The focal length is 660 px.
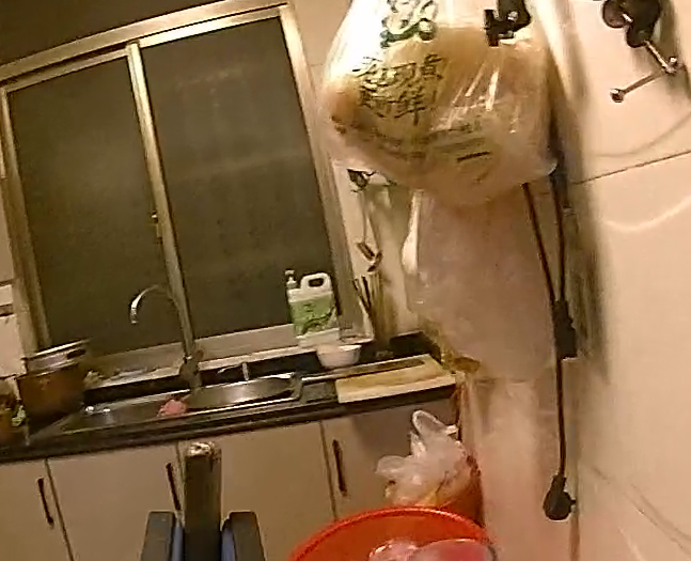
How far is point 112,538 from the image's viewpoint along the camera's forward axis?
62.25 inches

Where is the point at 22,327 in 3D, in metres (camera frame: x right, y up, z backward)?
(-1.129, -0.152, -2.115)

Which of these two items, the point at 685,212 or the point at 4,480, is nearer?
the point at 685,212

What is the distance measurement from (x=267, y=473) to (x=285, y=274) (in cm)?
82.4

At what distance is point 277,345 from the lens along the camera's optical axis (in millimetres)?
2193

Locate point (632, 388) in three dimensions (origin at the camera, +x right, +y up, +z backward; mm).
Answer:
(267, -88, -557)

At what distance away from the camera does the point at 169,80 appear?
220.9cm

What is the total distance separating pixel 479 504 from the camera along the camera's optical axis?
1.374m

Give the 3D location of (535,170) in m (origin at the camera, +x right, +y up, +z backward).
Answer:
(0.187, 0.107, -0.614)

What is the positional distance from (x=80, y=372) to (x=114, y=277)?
0.373 metres

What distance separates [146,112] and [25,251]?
2.197 ft

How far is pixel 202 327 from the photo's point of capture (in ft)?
7.285

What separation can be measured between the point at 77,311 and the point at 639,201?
6.858 feet

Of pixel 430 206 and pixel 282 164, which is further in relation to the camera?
pixel 282 164

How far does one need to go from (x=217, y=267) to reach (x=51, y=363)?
2.135 ft

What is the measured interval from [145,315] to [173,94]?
2.612 ft

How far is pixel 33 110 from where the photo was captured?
2.187 meters

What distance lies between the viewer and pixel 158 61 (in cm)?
220.7

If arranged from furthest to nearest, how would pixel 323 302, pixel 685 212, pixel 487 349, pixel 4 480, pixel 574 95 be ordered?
1. pixel 323 302
2. pixel 4 480
3. pixel 487 349
4. pixel 574 95
5. pixel 685 212

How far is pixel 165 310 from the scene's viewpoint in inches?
87.19

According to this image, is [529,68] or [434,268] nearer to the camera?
[529,68]

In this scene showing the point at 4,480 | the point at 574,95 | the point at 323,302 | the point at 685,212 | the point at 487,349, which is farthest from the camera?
the point at 323,302

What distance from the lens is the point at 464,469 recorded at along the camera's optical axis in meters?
1.372
